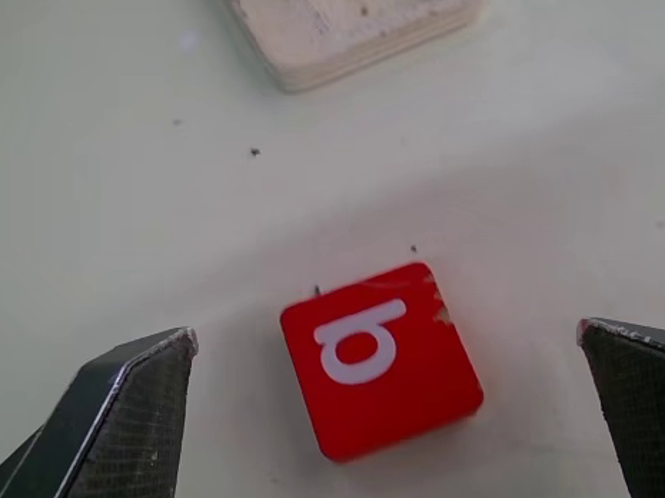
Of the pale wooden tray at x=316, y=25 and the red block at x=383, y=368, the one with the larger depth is the pale wooden tray.
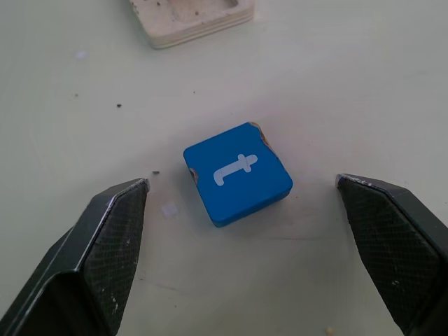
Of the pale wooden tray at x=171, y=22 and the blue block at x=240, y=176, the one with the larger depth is the pale wooden tray.
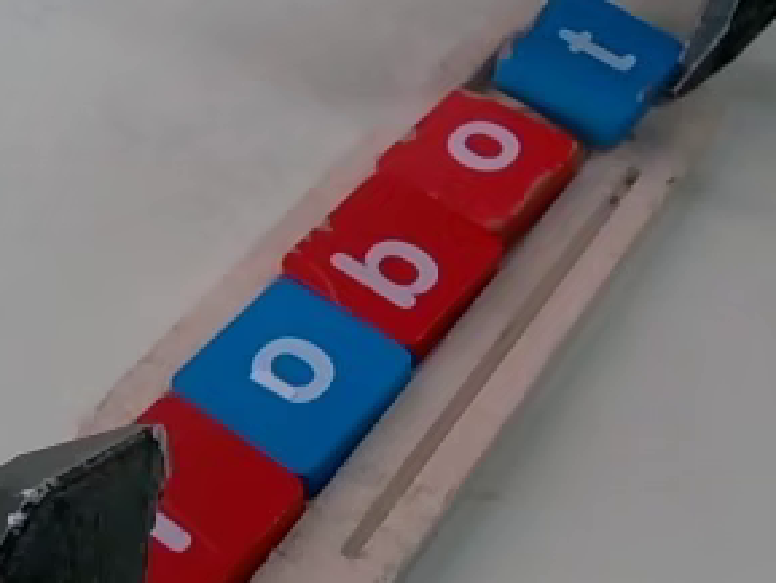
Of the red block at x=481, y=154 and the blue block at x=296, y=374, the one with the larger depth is the red block.
